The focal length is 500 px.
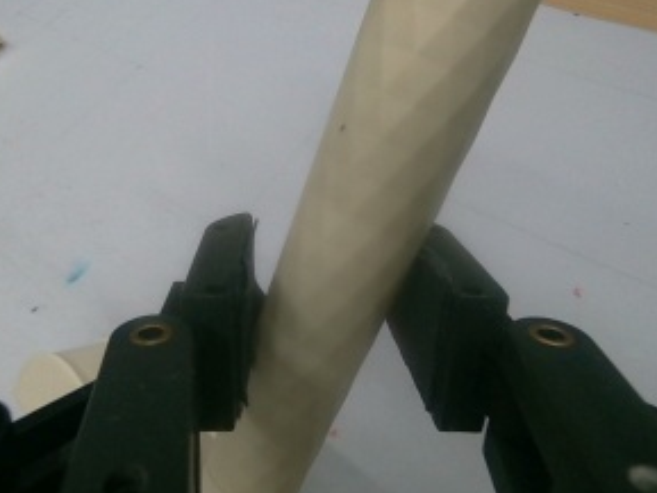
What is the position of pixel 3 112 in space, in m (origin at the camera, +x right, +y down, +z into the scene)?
(-0.189, -0.078, 0.269)

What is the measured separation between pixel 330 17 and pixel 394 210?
256mm

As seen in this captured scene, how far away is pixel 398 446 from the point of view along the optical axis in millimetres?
173

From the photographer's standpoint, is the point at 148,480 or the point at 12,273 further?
the point at 12,273

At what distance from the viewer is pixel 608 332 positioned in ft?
0.63

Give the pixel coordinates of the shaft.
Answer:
(383, 196)

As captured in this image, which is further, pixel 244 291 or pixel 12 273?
pixel 12 273

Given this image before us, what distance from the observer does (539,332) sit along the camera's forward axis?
0.07 meters

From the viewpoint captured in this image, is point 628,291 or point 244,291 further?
point 628,291

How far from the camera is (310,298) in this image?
0.279ft

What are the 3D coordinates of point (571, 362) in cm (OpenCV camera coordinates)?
(3.1, 1.5, 6.7)

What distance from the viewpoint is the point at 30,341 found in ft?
0.64

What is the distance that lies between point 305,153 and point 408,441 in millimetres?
138

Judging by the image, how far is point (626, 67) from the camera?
0.860 feet

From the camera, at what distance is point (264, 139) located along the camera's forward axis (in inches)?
9.80

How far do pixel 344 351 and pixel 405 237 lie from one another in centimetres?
2.4

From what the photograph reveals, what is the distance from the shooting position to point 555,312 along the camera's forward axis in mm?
197

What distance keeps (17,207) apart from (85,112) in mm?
68
